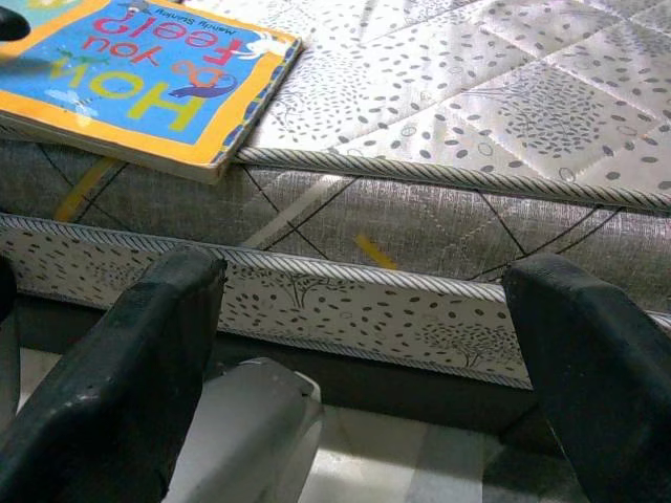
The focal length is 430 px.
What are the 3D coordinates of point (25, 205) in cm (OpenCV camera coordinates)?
(-23.3, -3.2, 32.4)

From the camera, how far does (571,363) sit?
0.074 m

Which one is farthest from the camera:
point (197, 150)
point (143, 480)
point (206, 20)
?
point (206, 20)

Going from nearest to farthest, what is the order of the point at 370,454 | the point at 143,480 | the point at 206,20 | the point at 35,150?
the point at 143,480, the point at 35,150, the point at 206,20, the point at 370,454

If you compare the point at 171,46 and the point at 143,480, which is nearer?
the point at 143,480

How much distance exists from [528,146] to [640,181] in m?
0.065

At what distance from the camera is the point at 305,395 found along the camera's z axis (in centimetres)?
28.9

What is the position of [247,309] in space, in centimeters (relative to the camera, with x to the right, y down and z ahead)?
(-7.6, 5.4, 37.7)

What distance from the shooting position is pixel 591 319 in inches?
2.70

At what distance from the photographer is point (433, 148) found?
0.276 metres

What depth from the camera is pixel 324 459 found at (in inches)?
21.78

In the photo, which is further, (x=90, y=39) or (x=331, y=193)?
(x=90, y=39)

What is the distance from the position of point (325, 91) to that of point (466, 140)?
11.1 centimetres

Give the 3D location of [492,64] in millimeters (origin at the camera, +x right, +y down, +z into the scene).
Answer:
(123, -143, 332)

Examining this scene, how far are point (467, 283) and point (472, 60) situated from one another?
7.16 inches

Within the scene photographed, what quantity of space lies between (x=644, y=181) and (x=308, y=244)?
0.677 ft

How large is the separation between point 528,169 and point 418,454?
434mm

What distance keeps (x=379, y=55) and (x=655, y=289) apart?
0.257m

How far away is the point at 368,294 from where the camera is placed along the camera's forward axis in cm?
31.4

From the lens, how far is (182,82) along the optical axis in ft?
0.966

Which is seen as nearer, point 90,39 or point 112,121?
point 112,121

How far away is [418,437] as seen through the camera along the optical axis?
22.39 inches

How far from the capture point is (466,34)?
361 millimetres
